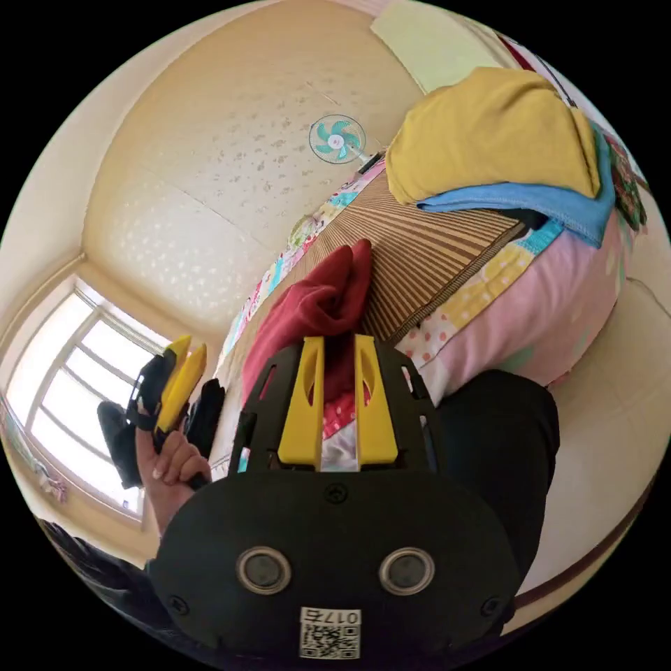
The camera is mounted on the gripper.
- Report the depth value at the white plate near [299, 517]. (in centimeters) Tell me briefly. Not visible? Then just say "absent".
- absent
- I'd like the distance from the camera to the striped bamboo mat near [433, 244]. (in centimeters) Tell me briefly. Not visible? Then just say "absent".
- The camera is 28.9 cm from the striped bamboo mat near [433, 244].
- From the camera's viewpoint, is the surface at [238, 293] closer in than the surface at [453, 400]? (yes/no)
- No
